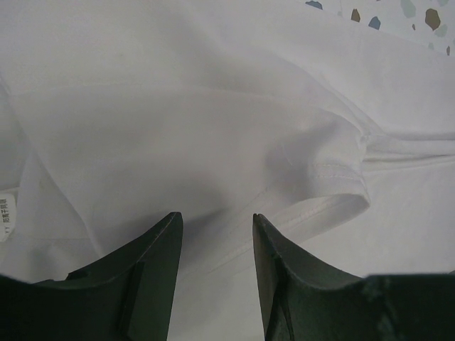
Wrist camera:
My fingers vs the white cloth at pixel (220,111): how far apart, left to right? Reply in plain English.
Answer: 0.2 centimeters right or so.
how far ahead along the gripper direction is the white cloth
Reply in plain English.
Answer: 5.7 centimeters along the approach axis.
